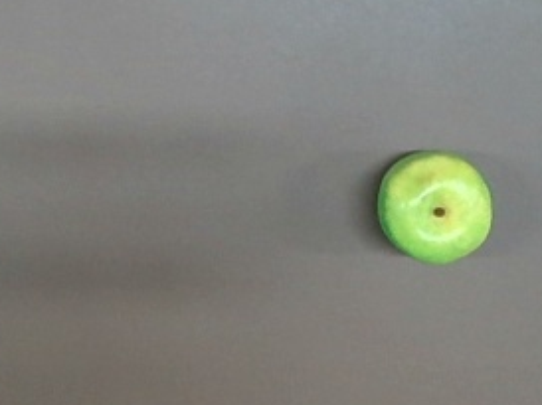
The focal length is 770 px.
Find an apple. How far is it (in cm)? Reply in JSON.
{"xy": [436, 204], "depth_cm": 53.0}
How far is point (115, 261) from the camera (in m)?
0.62
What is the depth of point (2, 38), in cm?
58.4
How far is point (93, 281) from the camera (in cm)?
62.7
